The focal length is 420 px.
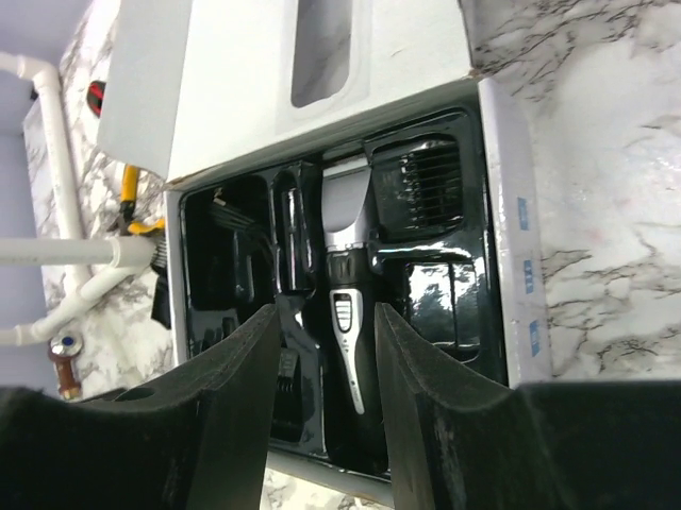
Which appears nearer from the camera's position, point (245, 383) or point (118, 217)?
point (245, 383)

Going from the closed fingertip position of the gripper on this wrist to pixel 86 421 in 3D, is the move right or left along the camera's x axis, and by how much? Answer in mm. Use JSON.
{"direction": "left", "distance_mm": 20}

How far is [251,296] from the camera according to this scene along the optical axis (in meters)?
0.30

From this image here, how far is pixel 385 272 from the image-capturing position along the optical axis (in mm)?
225

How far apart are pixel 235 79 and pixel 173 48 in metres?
0.11

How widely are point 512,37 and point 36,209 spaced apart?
0.82 meters

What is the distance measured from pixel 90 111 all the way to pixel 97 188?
10.2 cm

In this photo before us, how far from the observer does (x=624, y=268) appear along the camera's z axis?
200 millimetres

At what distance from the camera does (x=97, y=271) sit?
0.57 metres

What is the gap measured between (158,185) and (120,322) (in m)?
0.20

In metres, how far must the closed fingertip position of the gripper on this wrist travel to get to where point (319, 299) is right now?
0.11

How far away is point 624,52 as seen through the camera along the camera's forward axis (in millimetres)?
198

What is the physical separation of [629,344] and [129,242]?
44.2 centimetres

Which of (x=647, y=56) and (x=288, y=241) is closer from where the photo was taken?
(x=647, y=56)

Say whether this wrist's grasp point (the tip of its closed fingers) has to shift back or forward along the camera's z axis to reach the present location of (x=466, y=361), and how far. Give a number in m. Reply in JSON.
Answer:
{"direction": "forward", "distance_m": 0.048}

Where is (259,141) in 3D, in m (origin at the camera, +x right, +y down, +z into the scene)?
(-0.055, -0.076, 0.274)

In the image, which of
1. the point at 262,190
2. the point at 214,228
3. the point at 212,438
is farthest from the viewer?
the point at 214,228

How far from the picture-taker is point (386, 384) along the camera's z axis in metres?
0.11

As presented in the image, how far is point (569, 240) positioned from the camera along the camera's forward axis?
8.46 inches

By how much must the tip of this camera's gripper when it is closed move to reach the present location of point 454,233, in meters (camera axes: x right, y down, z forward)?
(0.059, -0.031, 0.051)

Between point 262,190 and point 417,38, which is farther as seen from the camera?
point 262,190

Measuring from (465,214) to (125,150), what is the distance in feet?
0.90

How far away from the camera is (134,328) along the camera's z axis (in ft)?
1.69

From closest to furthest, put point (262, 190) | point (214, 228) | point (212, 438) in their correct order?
point (212, 438)
point (262, 190)
point (214, 228)

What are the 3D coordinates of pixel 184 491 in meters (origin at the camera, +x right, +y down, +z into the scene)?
(-0.025, 0.036, 0.064)

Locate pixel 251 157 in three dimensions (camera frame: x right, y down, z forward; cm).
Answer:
(-6.2, -6.7, 28.3)

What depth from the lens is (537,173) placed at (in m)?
0.22
